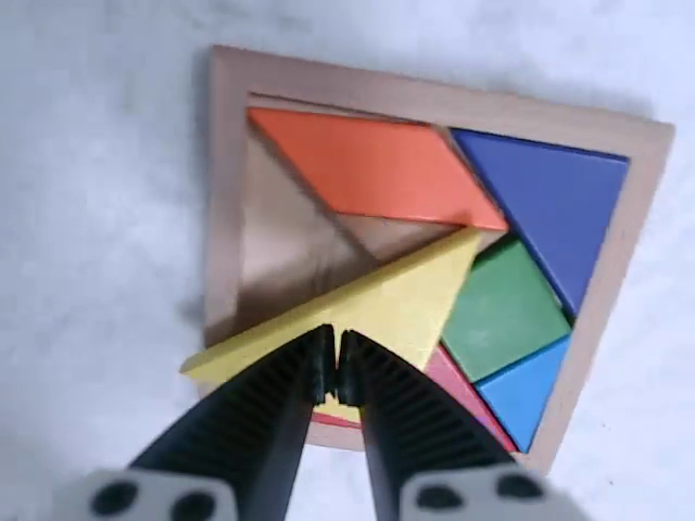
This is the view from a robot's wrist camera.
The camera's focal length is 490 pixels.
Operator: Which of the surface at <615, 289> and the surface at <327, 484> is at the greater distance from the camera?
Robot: the surface at <327, 484>
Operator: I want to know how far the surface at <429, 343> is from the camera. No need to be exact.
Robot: 15 centimetres
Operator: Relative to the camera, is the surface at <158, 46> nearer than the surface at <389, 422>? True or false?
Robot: false
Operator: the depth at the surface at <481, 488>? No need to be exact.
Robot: 7 centimetres
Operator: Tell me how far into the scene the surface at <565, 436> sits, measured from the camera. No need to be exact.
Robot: 17 centimetres
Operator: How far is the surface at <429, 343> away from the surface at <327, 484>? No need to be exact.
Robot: 7 centimetres
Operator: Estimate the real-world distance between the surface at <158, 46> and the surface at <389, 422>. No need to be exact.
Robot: 11 centimetres
